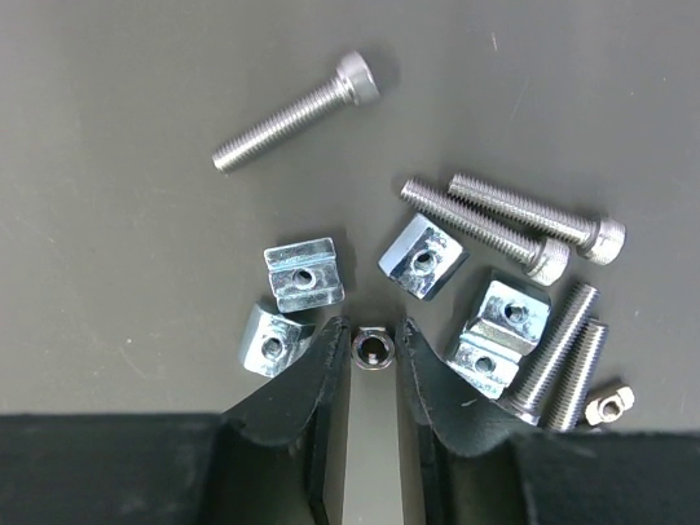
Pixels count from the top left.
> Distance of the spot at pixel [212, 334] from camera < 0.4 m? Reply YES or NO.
YES
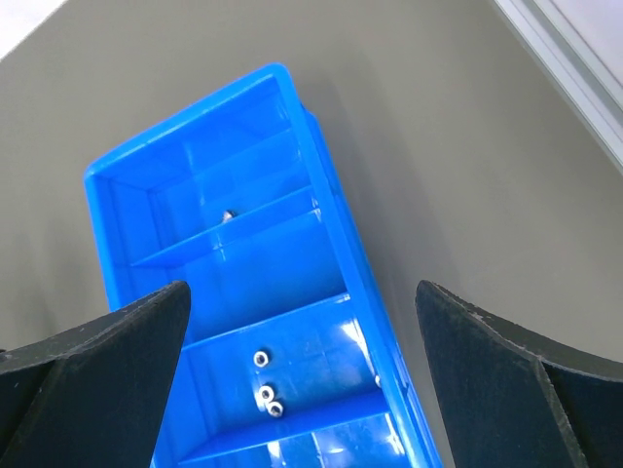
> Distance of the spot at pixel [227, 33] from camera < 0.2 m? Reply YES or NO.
NO
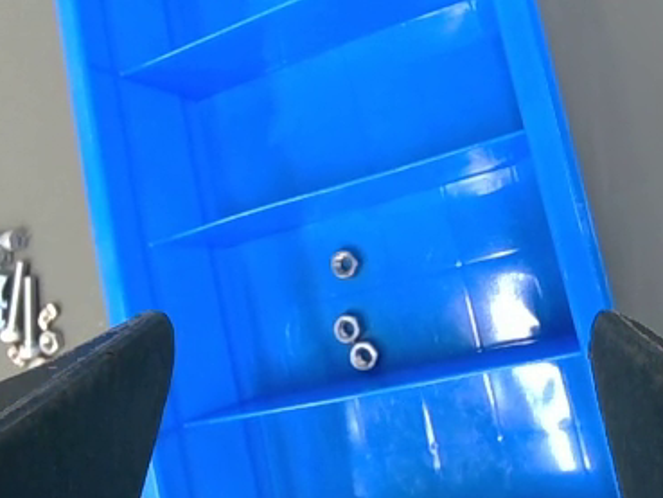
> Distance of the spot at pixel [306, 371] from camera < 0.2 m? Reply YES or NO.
NO
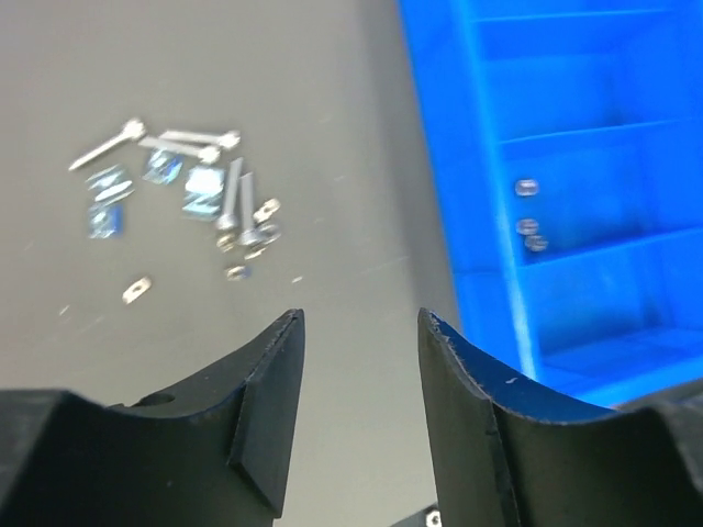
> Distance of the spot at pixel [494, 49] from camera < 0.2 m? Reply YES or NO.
NO
